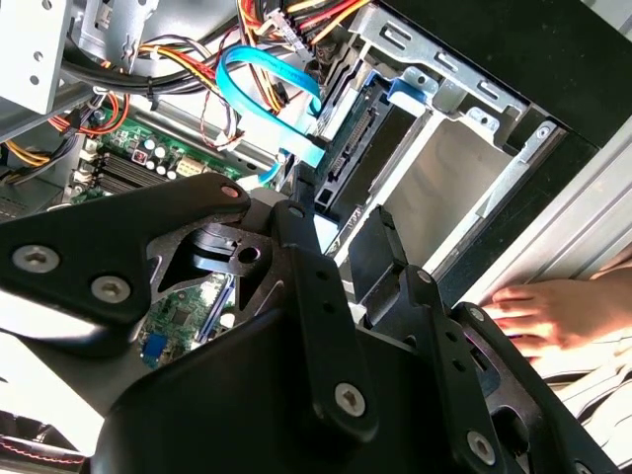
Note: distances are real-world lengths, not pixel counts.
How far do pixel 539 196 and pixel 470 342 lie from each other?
9.8 centimetres

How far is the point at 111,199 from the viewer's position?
0.085 m

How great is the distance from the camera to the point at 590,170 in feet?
1.199

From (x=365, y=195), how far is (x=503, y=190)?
0.212 feet

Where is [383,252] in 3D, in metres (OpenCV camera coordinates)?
(0.024, 0.006, 0.136)

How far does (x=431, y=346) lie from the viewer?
9.1cm

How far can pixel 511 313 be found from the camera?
411 mm

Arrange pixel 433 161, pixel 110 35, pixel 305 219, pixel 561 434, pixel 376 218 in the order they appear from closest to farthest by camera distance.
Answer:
pixel 561 434 < pixel 305 219 < pixel 376 218 < pixel 110 35 < pixel 433 161

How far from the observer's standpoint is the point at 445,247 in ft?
0.658

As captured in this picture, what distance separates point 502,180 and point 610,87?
0.053 m

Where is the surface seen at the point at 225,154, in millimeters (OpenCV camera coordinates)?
(-76, -69, 333)

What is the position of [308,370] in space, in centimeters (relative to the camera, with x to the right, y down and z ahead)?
(-0.1, 2.3, 6.6)

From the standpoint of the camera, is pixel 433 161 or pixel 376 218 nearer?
pixel 376 218

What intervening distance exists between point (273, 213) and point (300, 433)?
67mm

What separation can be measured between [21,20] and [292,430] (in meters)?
0.175

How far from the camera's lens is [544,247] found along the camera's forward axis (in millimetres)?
409

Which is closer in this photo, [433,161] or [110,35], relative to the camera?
[110,35]

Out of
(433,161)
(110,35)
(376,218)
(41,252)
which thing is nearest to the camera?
(41,252)

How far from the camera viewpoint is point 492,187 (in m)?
0.185

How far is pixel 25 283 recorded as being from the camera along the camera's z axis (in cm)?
6.0

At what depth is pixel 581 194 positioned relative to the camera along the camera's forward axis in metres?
0.378

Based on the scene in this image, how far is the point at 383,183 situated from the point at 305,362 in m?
0.143

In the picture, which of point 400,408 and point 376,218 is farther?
point 376,218
